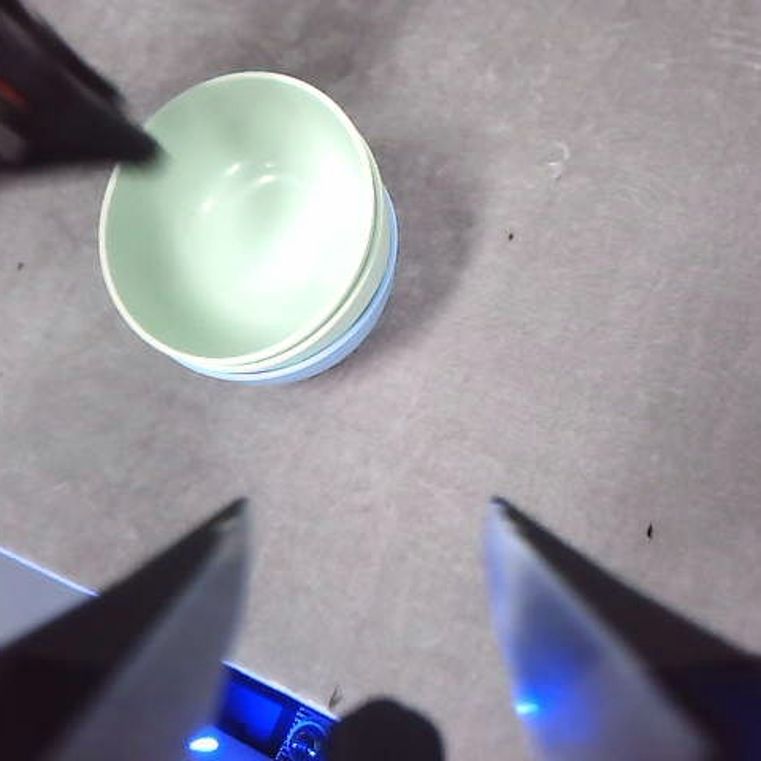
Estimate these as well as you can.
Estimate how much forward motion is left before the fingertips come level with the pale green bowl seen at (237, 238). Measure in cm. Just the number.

27.3

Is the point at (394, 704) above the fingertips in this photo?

no

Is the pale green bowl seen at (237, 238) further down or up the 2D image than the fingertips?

up

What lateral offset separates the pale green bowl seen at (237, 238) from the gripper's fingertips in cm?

7.2 left

